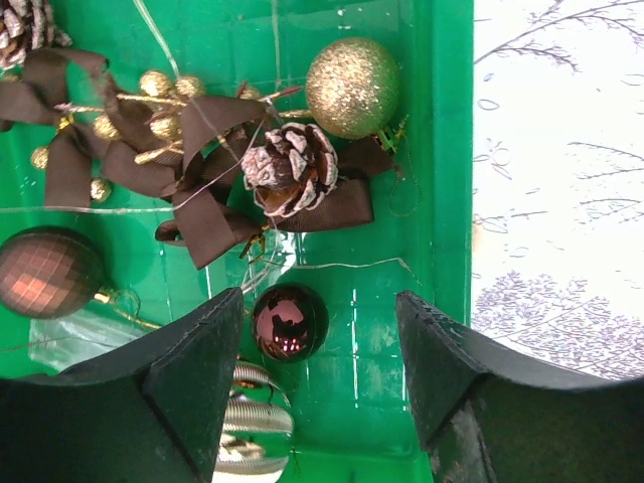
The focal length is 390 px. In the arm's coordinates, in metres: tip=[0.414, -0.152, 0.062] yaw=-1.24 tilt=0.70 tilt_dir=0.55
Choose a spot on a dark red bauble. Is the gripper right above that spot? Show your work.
Dark red bauble: at (289, 312)
Where the gripper would land: (337, 266)
Error right in the picture: about -0.018 m
Error up in the picture: about -0.017 m
Picture right, in the arm's axes = (cos(yaw), sin(yaw)) = (cos(-1.24), sin(-1.24)) = (0.325, -0.946)
Picture up, in the arm's axes = (-sin(yaw), cos(yaw)) = (0.946, 0.325)
Move = error right * picture right + error up * picture up = -0.018 * (0.325, -0.946) + (-0.017) * (0.946, 0.325) = (-0.022, 0.012) m
Target = tip + move = (0.414, -0.152) + (-0.022, 0.012) = (0.392, -0.140) m
Distance to move = sqrt((-0.022)^2 + 0.012^2) = 0.025 m
Lined up (within 0.02 m)? 0.025 >= 0.02, so no
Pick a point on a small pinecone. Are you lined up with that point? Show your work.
Small pinecone: at (292, 171)
Where the gripper would land: (337, 266)
Error right in the picture: about -0.015 m
Error up in the picture: about 0.046 m
Picture right, in the arm's axes = (cos(yaw), sin(yaw)) = (cos(-1.24), sin(-1.24)) = (0.325, -0.946)
Picture up, in the arm's axes = (-sin(yaw), cos(yaw)) = (0.946, 0.325)
Move = error right * picture right + error up * picture up = -0.015 * (0.325, -0.946) + 0.046 * (0.946, 0.325) = (0.039, 0.029) m
Target = tip + move = (0.414, -0.152) + (0.039, 0.029) = (0.453, -0.123) m
Distance to move = sqrt(0.039^2 + 0.029^2) = 0.049 m
Lined up (within 0.02 m)? 0.049 >= 0.02, so no
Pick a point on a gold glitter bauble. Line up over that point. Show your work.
Gold glitter bauble: at (354, 74)
Where the gripper would land: (337, 266)
Error right in the picture: about 0.010 m
Error up in the picture: about 0.081 m
Picture right, in the arm's axes = (cos(yaw), sin(yaw)) = (cos(-1.24), sin(-1.24)) = (0.325, -0.946)
Picture up, in the arm's axes = (-sin(yaw), cos(yaw)) = (0.946, 0.325)
Move = error right * picture right + error up * picture up = 0.010 * (0.325, -0.946) + 0.081 * (0.946, 0.325) = (0.080, 0.017) m
Target = tip + move = (0.414, -0.152) + (0.080, 0.017) = (0.494, -0.135) m
Distance to move = sqrt(0.080^2 + 0.017^2) = 0.082 m
Lined up before the move (within 0.02 m)? 0.082 >= 0.02, so no
